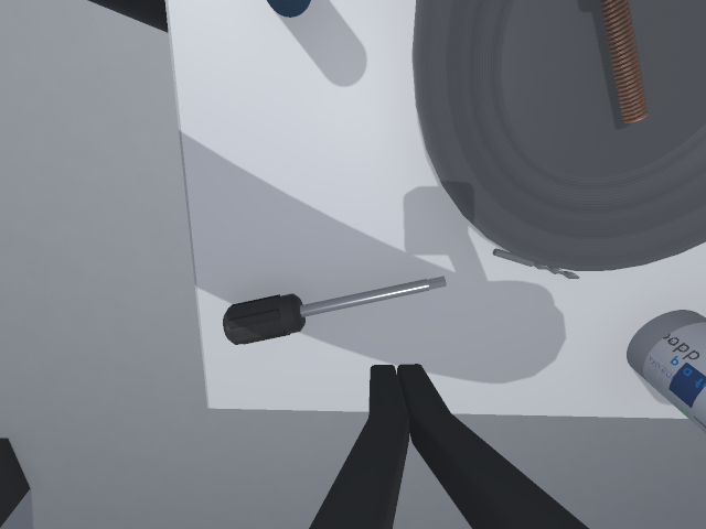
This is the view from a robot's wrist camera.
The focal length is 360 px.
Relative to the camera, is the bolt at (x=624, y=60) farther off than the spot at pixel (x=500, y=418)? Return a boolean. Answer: false
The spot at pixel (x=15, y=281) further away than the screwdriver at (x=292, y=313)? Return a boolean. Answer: true
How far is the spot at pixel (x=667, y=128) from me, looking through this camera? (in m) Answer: Relative to the camera, the spot at pixel (x=667, y=128) sits at a depth of 0.183 meters.
